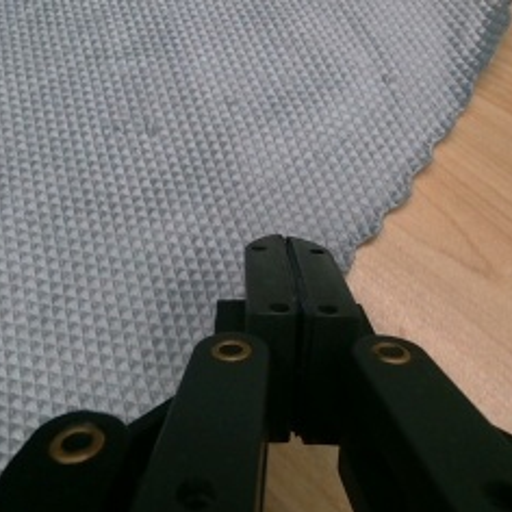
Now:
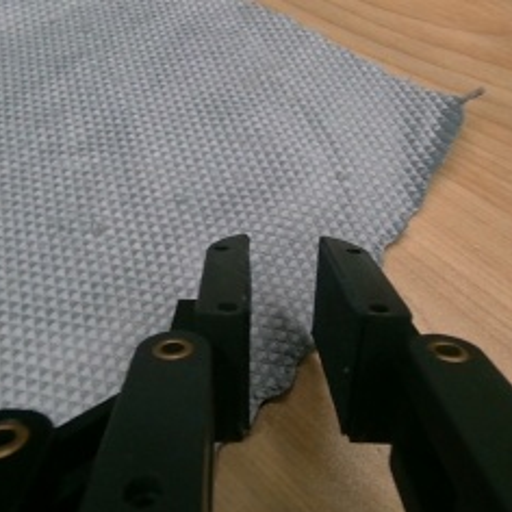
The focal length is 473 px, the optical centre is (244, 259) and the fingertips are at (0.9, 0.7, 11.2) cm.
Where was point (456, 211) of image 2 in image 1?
[504, 136]
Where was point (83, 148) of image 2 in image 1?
[129, 53]
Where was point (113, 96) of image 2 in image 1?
[154, 2]
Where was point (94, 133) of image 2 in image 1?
[138, 38]
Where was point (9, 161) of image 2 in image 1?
[56, 66]
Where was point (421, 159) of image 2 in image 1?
[467, 61]
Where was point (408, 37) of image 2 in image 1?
out of view
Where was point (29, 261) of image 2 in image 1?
[87, 160]
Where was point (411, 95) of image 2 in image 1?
[454, 1]
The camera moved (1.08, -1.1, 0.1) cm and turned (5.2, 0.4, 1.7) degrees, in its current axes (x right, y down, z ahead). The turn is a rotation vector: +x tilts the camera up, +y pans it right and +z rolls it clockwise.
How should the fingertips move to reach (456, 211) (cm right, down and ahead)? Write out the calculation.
In image 1: (504, 136)
Lens distortion: small
Corrected for the turn = (504, 136) rotated by (-5.2, -0.4, -1.7) degrees = (492, 174)
Shift in y = 174 − 211 = -37 px
Pixels from centre = 174 − 259 = -85 px
Depth = (focal length × move down − pixels from centre × move ahead) / shift = (473 × (-1.1) − (-85) × 0.1) / (-37) = (-520.3 − (-8.5)) / (-37) = -511.8 / (-37) = 13.8 cm
Right of the camera = (x − centre x) × depth / focal length = (456 − 244) × 13.8 / 473 = 6.2 cm
Down from the camera = (y − centre y) × depth / focal length = (211 − 259) × 13.8 / 473 = -1.4 cm
Offset = (right, down, depth) − fingertips = (6.2, -1.4, 13.8) − (0.9, 0.7, 11.2) = (5.3, -2.1, 2.6) cm
Is that point where the fingertips would close? no
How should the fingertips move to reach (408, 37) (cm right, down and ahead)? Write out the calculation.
In image 1: out of view, so can't triangulate
Estimated depth ≈ 17.7 cm
Right of the camera = (x − centre x) × depth / focal length = (408 − 244) × 17.7 / 473 = 6.1 cm
Down from the camera = (y − centre y) × depth / focal length = (37 − 259) × 17.7 / 473 = -8.3 cm
Offset = (right, down, depth) − fingertips = (6.1, -8.3, 17.7) − (0.9, 0.7, 11.2) = (5.2, -9.0, 6.5) cm
Is that point where the fingertips would close? no
